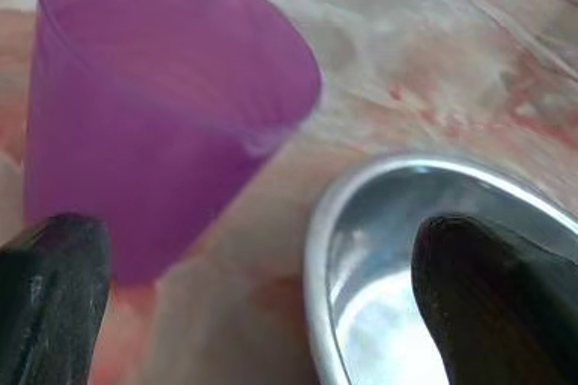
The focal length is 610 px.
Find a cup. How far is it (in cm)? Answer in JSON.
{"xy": [118, 101], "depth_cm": 13.0}
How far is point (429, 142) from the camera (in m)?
0.34
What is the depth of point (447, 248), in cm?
9.1
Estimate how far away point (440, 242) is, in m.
0.09
